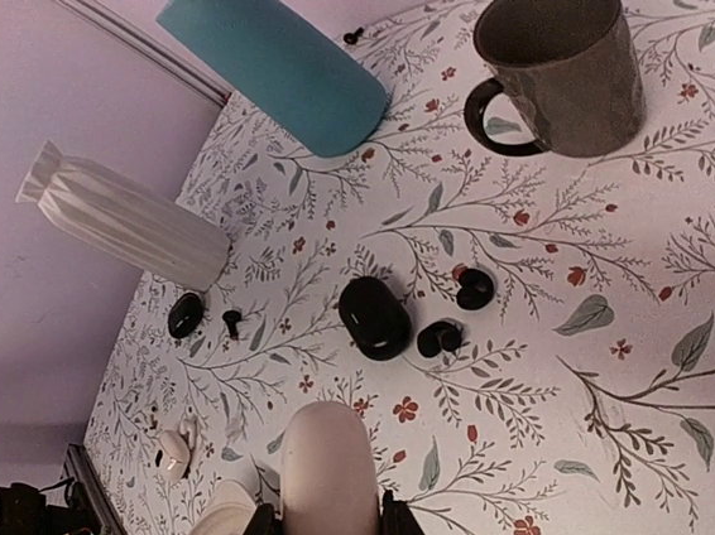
What does the black oval charging case seen at (378, 322) measure across? roughly 3.7 centimetres
Please tell me the depth of the black oval charging case seen at (378, 322) as seen from the camera. roughly 26.9 centimetres
